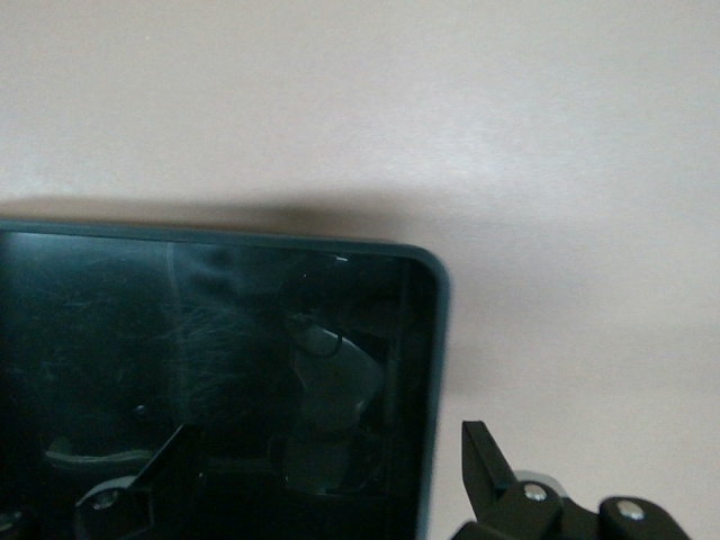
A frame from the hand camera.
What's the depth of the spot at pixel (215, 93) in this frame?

23 cm

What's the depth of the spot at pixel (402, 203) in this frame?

23 cm

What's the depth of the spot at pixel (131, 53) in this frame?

23 cm

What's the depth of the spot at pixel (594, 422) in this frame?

24 cm

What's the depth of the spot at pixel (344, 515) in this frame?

26 cm

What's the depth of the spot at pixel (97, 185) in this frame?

24 cm

